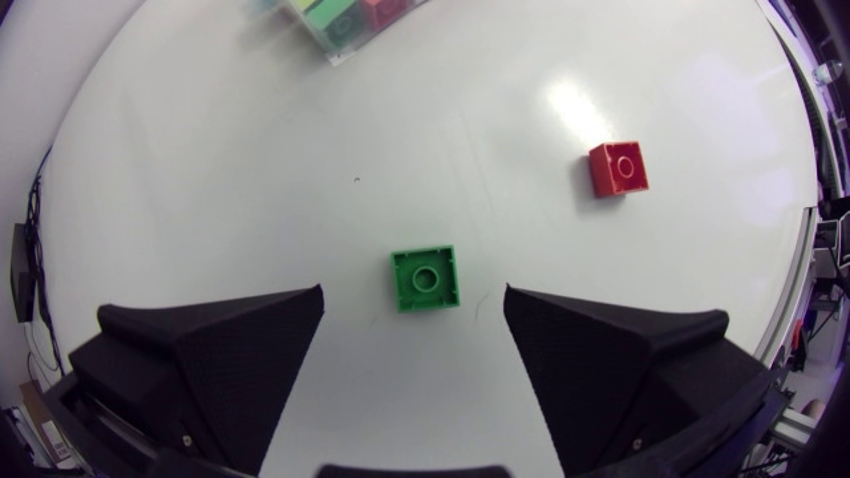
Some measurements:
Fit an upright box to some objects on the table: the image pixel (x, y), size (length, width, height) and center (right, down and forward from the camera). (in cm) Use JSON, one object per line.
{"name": "red toy brick", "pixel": [616, 169], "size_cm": [3.5, 3.1, 2.2], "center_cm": [12.4, -4.1, 16.1]}

